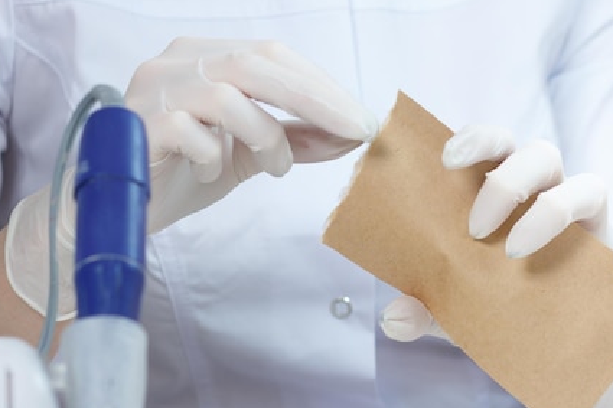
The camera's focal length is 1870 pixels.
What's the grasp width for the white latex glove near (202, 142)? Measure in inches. 3.2 in wide.
